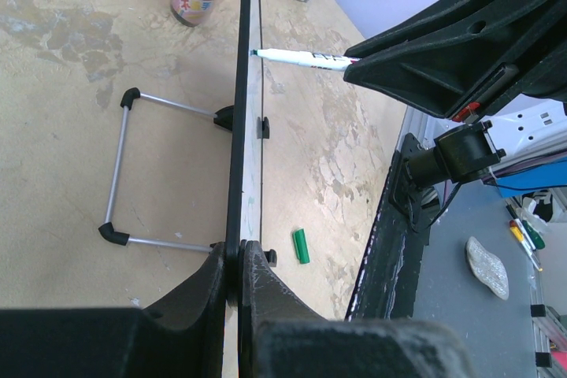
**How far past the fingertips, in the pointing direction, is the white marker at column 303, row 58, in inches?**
5.6

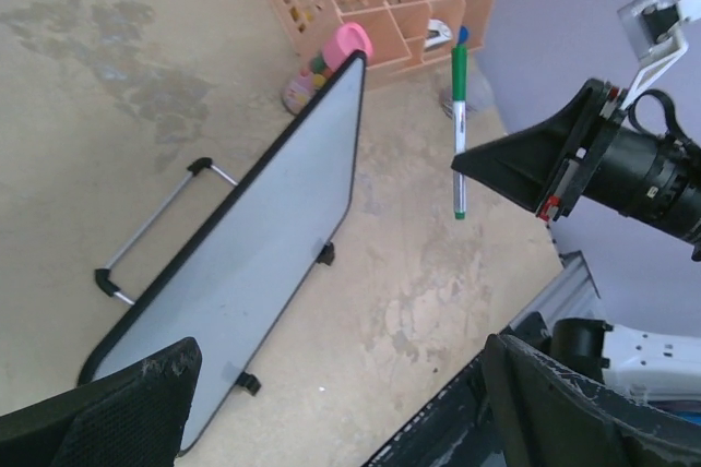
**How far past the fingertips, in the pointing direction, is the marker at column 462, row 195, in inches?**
9.3

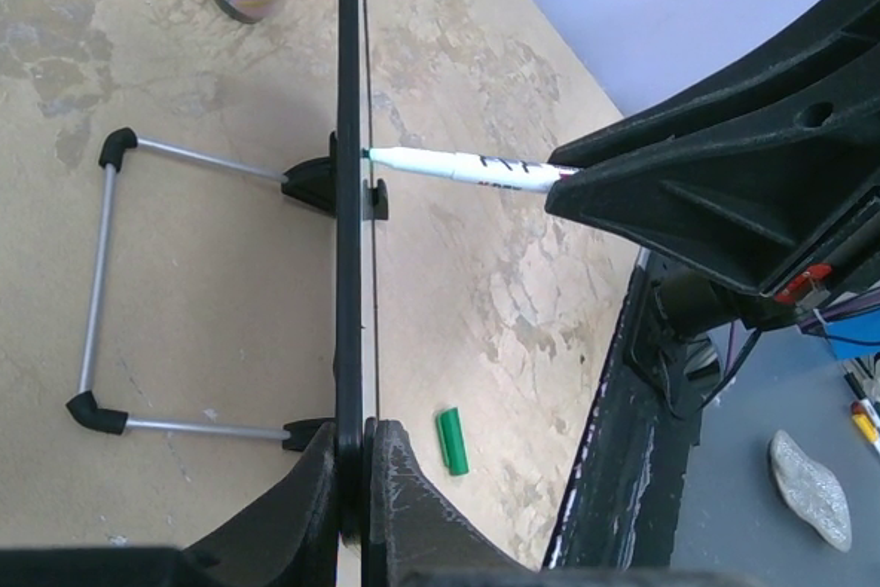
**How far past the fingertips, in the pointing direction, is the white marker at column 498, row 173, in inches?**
4.1

